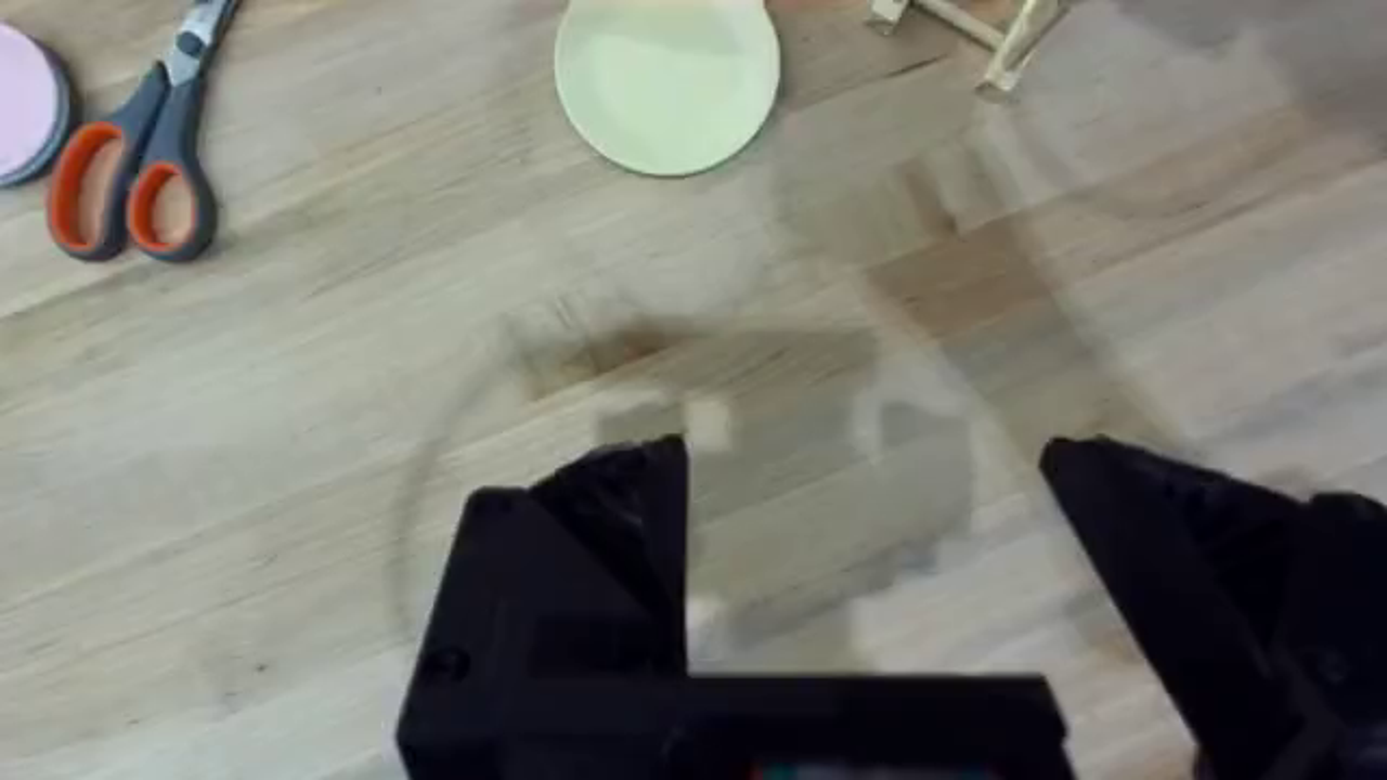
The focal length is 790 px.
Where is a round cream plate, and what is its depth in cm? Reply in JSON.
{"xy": [666, 63], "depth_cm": 40.6}
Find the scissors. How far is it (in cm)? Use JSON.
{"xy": [126, 170], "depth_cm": 39.2}
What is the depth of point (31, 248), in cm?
40.0
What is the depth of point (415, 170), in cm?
40.6
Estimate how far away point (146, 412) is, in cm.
40.0
